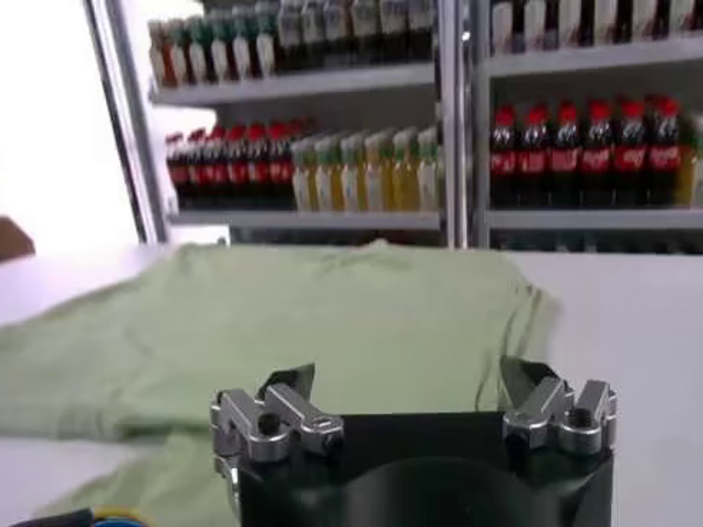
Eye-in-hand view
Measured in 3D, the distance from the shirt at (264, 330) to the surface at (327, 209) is 2.8 feet.
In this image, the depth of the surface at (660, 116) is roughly 3.2 feet.
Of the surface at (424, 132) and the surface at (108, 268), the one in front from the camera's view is the surface at (108, 268).
